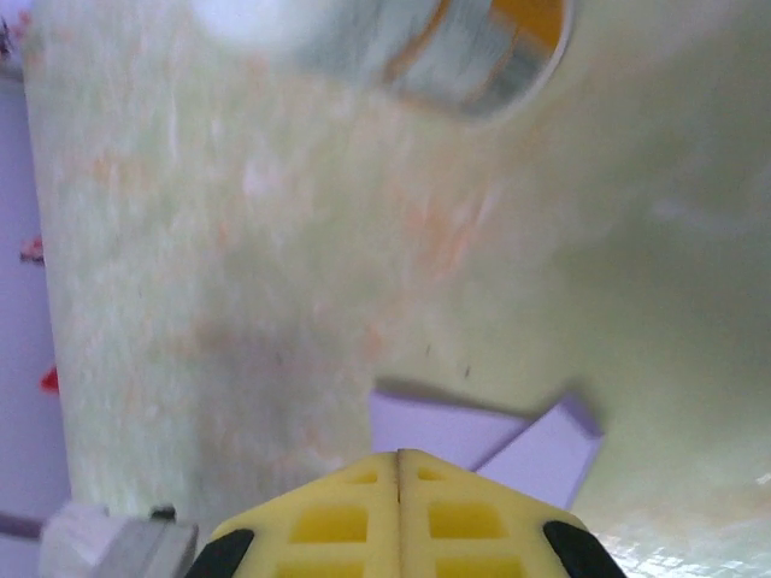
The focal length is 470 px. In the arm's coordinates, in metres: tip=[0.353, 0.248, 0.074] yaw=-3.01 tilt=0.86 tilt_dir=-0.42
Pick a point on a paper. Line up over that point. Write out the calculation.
Paper: pixel (482, 434)
Spot straight below the gripper: (541, 408)
Error right in the image ≈ -0.020 m
Error up in the image ≈ -0.013 m
Image right, in the arm's axes = (cos(yaw), sin(yaw)) = (cos(-3.01), sin(-3.01)) = (-0.991, -0.131)
Image up, in the arm's axes = (-sin(yaw), cos(yaw)) = (0.131, -0.991)
Move = error right × image right + error up × image up = -0.020 × (-0.991, -0.131) + (-0.013) × (0.131, -0.991) = (0.018, 0.016) m
Goal = tip + move = (0.353, 0.248) + (0.018, 0.016) = (0.371, 0.264) m
Distance to move = √(0.018² + 0.016²) = 0.024 m
Lined up before the move (within 0.02 m)? 0.024 ≥ 0.02, so no
